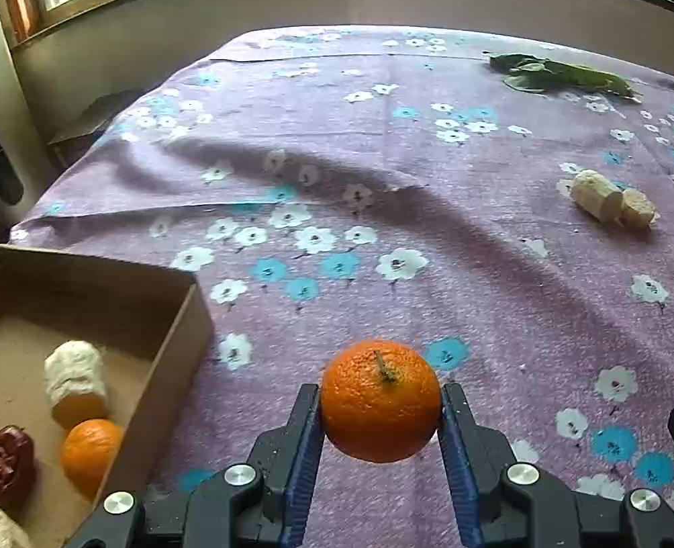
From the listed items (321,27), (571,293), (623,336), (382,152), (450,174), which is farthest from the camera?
(321,27)

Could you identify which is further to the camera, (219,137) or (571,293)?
(219,137)

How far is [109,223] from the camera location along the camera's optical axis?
0.939 feet

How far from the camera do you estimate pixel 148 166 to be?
332 millimetres

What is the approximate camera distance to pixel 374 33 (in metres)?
0.558

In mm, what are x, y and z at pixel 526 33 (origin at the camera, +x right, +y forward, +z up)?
(546, 991, 735)

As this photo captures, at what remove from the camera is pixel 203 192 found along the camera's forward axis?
303mm

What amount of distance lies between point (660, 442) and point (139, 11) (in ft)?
5.563

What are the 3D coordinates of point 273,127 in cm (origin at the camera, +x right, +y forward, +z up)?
(-6.0, 36.2, 13.4)

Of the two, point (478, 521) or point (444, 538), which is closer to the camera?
point (478, 521)

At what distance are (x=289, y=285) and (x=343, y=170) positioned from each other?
8.9 cm

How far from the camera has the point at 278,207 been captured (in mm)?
275

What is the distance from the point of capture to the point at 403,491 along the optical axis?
14.7cm

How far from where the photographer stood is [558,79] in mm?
397

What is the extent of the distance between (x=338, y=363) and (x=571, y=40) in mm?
1322

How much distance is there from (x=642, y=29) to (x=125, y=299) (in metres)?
1.447

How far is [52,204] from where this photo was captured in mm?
309

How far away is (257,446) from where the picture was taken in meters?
0.093

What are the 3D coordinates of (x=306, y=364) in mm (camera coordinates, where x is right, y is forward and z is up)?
(-15, 194, -43)

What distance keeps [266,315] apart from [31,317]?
0.179 metres

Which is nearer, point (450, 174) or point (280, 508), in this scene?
point (280, 508)

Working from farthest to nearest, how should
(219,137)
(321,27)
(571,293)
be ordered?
(321,27)
(219,137)
(571,293)
